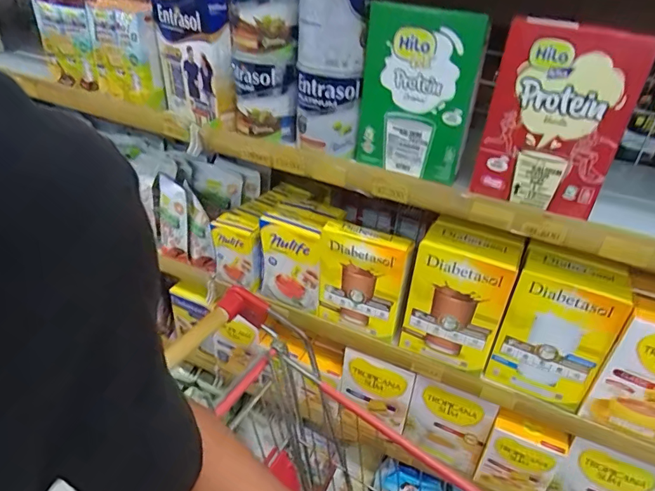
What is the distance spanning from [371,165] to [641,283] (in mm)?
400

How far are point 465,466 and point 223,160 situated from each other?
0.748m

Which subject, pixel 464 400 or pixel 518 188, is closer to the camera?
pixel 518 188

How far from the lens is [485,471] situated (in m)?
0.757

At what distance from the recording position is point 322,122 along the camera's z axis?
61.8 centimetres

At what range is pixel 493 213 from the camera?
0.538 metres

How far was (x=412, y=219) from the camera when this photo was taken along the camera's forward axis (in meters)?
0.985

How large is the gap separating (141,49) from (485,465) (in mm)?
875

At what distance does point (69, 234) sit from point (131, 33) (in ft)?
1.995

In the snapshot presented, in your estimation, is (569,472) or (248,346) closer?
(569,472)

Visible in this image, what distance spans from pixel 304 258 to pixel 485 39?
1.343ft

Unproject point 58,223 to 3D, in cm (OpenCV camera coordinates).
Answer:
(-11.8, -1.0, 20.6)

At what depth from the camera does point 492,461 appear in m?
0.738

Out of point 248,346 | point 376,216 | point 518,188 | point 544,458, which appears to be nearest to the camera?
point 518,188

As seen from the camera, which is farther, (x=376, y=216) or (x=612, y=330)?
(x=376, y=216)

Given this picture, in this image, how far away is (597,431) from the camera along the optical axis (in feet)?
2.049

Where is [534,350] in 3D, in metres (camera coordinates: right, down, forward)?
(0.299, 0.151, 0.626)

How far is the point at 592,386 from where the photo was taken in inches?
23.65

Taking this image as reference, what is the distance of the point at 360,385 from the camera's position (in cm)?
80.8

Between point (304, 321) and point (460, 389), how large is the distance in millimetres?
289

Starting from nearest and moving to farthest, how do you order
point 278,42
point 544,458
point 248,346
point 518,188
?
point 518,188
point 278,42
point 544,458
point 248,346

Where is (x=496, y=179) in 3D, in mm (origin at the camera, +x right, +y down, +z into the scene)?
(207, -80, 533)

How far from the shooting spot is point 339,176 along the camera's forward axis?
626 mm
